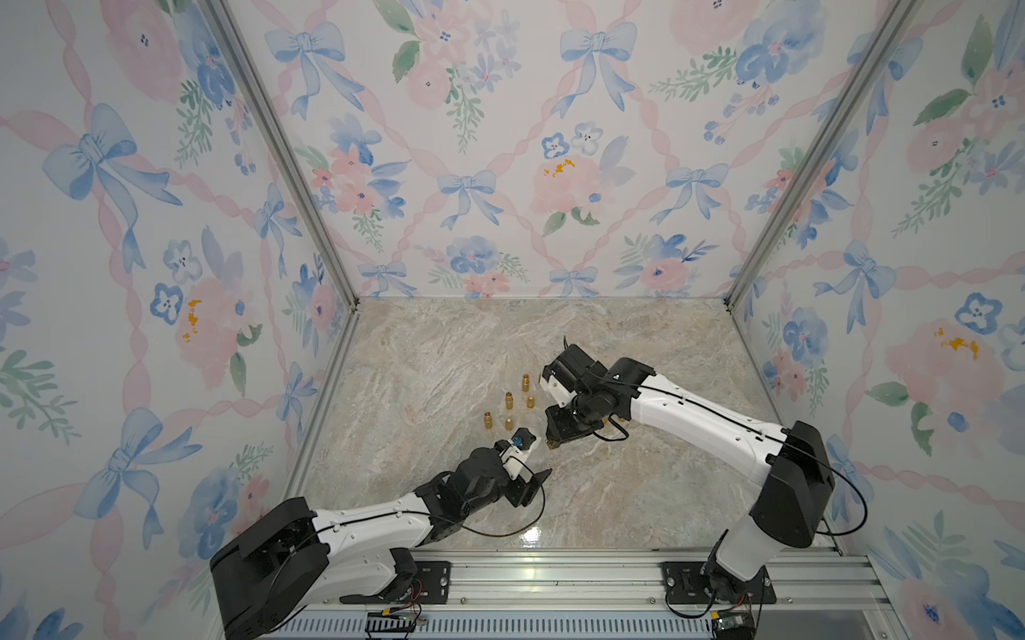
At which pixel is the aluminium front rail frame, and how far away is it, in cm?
(652, 596), 74.1 cm
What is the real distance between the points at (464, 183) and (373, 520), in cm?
77.6
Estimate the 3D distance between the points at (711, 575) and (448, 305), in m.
0.924
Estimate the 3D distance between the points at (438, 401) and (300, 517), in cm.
55.6
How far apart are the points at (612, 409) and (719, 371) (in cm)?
64.3
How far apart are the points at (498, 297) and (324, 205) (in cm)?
53.3
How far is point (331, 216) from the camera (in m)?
1.039
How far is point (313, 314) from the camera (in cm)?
106.9
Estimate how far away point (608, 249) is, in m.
1.133
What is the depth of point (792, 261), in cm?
101.3
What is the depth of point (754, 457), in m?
0.457
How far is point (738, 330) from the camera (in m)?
1.222
